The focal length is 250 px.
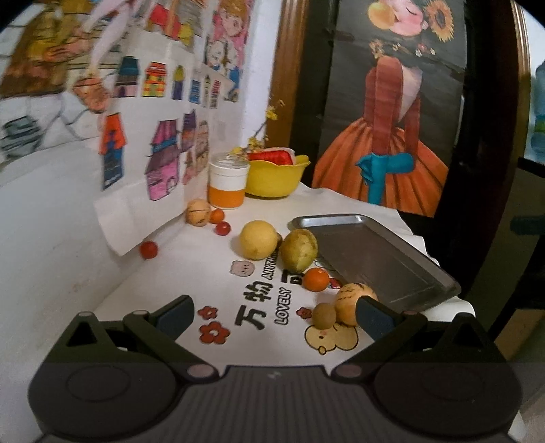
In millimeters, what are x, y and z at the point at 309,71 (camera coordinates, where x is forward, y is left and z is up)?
(805, -131, 630)

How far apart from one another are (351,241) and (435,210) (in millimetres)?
811

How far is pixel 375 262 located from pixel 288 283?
177 millimetres

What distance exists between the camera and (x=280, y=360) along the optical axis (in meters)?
0.220

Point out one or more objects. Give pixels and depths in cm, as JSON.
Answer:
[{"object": "tangerine", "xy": [316, 279], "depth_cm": 31.7}, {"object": "bowl", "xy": [273, 179], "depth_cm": 57.8}, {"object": "jar", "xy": [227, 182], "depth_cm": 50.4}, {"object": "tray", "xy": [375, 259], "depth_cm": 42.0}]

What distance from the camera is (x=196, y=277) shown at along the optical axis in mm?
315

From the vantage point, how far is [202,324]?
24.6 centimetres

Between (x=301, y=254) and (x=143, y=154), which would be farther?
(x=301, y=254)

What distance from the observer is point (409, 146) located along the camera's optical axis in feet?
2.925

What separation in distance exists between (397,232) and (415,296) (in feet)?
0.837

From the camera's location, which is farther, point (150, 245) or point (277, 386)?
point (150, 245)

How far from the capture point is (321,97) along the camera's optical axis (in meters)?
0.849

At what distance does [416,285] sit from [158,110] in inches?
17.96

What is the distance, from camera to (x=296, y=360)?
222mm

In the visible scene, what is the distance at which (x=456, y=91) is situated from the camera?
74.6cm

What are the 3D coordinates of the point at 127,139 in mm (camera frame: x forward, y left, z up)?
(238, 168, 112)

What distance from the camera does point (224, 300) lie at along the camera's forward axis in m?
0.288
